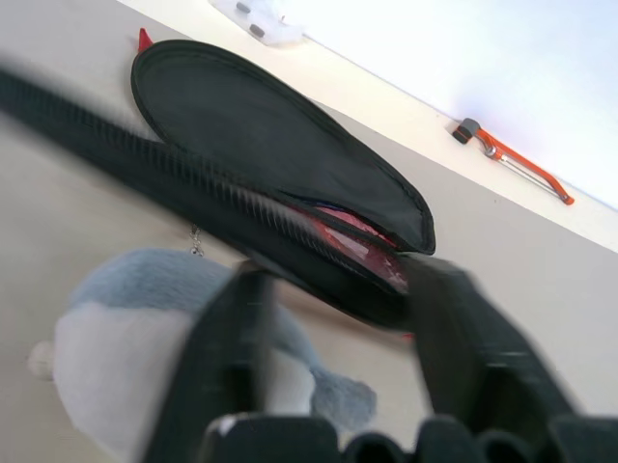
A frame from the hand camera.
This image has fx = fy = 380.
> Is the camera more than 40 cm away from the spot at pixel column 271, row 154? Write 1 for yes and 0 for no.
0
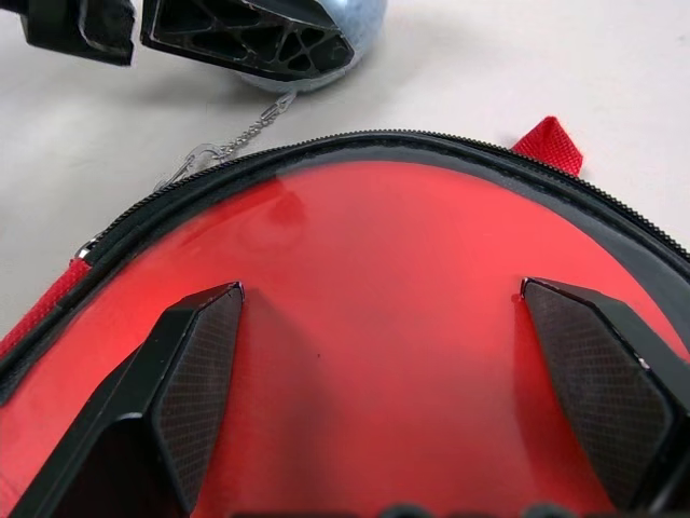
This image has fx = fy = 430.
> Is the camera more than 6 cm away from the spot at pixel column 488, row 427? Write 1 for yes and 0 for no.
1
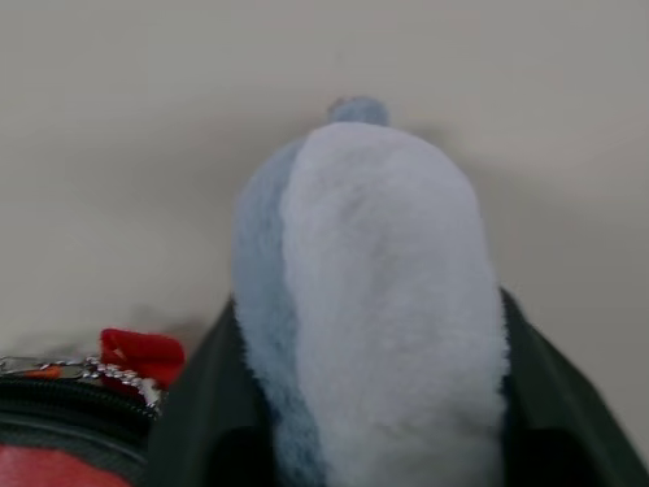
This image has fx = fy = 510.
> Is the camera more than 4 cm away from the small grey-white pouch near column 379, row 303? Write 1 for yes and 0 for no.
1
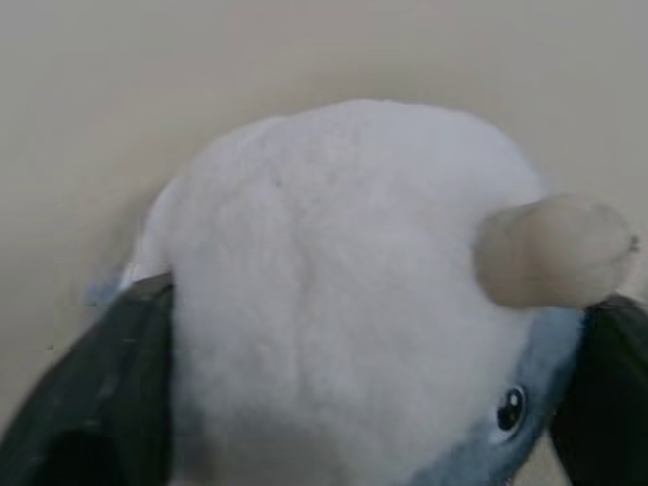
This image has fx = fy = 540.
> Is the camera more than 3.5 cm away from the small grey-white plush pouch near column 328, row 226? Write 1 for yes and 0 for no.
1
